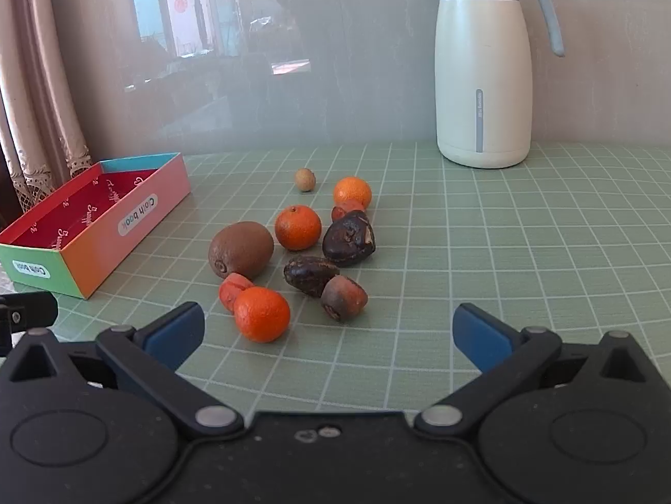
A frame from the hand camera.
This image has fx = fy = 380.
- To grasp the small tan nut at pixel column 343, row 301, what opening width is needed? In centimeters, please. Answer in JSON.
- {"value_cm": 3.0}
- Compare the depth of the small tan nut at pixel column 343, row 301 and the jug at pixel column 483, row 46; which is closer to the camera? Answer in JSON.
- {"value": "small tan nut"}
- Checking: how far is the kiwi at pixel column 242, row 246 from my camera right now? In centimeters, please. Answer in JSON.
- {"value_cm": 30.1}
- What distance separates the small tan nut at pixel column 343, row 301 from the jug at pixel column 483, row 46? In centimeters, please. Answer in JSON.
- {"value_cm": 32.7}
